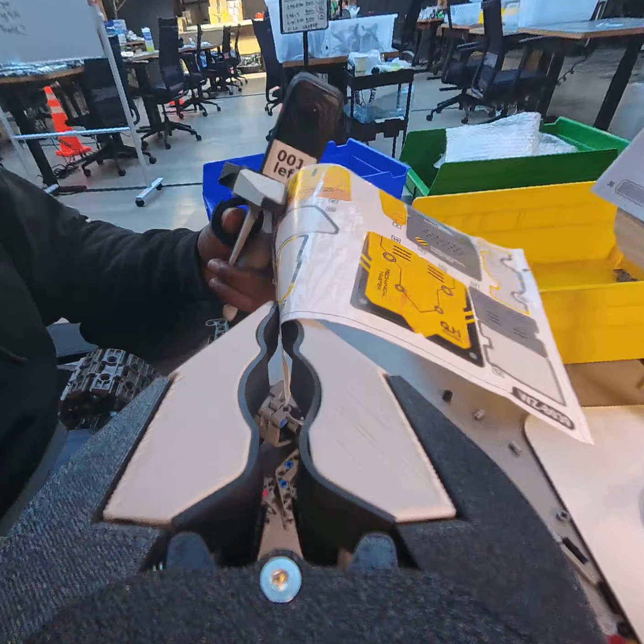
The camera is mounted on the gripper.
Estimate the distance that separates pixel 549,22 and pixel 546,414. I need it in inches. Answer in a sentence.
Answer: In the real scene, pixel 549,22 and pixel 546,414 are separated by 176 inches, point to point.
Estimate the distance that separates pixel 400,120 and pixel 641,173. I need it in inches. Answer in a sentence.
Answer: In the real scene, pixel 400,120 and pixel 641,173 are separated by 101 inches, point to point.
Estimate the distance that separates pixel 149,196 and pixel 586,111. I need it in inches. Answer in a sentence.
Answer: In the real scene, pixel 149,196 and pixel 586,111 are separated by 167 inches, point to point.
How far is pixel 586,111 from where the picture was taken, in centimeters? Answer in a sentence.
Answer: Seen from the camera, pixel 586,111 lies at a depth of 402 centimeters.
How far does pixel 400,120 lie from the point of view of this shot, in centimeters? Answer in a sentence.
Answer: Pixel 400,120 sits 251 centimeters from the camera.
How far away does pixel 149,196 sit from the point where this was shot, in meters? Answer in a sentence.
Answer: Pixel 149,196 appears at a camera distance of 2.85 meters.
